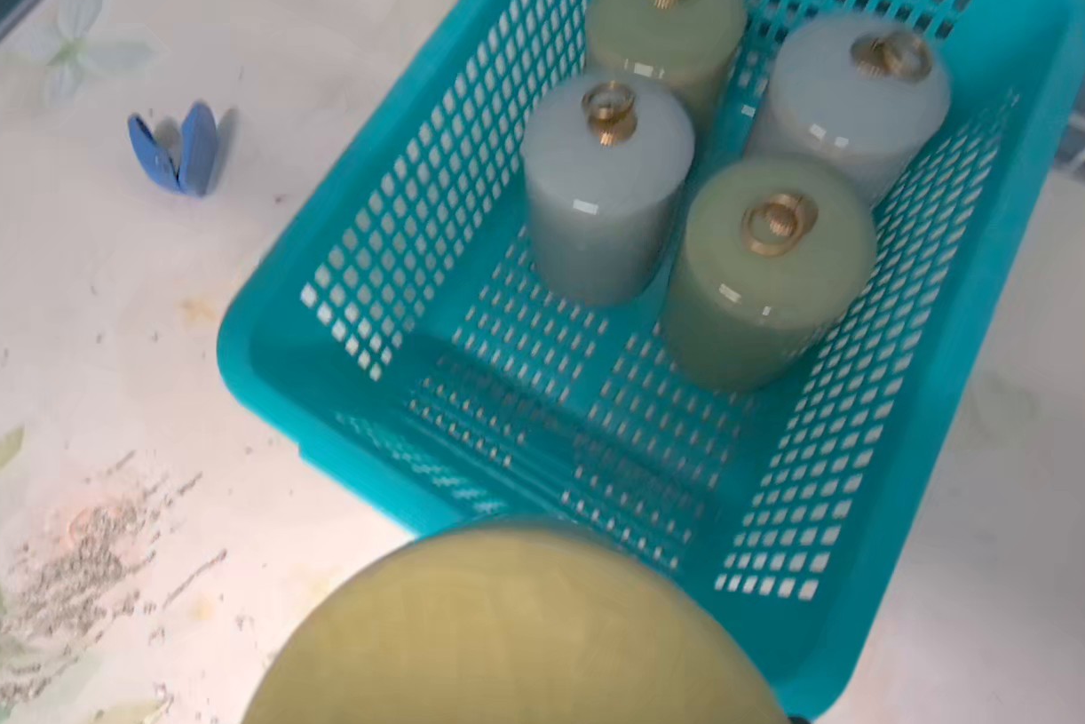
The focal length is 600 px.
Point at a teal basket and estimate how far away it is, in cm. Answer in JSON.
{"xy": [477, 398], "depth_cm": 34.4}
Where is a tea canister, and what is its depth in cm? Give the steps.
Pixel: (606, 147)
Edge pixels: (524, 162), (672, 208)
Span in pixels = √((672 - 524)² + (208 - 162)²) = 155 px
Physical span ≈ 7.3 cm
Depth = focal length · physical span / span in pixels = 600 · 7.3 / 155 = 28.3 cm
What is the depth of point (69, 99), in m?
0.45
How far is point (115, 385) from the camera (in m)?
0.37
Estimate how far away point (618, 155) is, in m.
0.28
